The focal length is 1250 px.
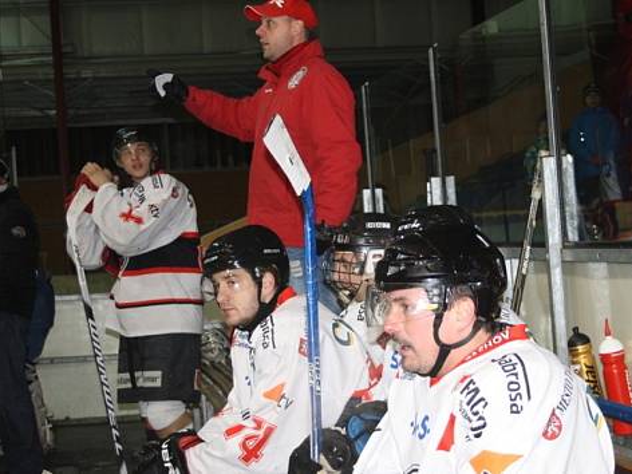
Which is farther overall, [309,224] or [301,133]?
[301,133]

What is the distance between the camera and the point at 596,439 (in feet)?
7.40

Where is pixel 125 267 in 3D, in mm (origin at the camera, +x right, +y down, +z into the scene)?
(-818, 129, 5353)

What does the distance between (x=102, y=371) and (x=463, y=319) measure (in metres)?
3.16

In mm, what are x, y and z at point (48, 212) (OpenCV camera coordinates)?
(-3516, -326, 16445)

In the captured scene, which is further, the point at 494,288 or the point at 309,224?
the point at 309,224

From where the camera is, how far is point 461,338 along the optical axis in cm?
232

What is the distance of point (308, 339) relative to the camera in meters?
3.32

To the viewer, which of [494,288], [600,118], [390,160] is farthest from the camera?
[390,160]

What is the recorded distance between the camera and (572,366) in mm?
4058

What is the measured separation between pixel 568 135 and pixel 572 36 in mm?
345

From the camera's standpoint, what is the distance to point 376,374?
141 inches

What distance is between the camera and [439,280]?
232 cm

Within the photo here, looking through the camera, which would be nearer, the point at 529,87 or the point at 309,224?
the point at 309,224

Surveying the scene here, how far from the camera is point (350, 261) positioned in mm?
3858

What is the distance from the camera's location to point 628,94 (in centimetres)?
393

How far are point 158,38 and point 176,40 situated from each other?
19 centimetres

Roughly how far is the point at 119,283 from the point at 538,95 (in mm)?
1979

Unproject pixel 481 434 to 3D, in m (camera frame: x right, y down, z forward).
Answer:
(0.28, 0.34, 2.12)

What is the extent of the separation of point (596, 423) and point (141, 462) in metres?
1.67

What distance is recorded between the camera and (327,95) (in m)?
4.40

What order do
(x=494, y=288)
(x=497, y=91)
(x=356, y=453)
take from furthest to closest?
(x=497, y=91) → (x=356, y=453) → (x=494, y=288)

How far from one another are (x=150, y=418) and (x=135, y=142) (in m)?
1.19
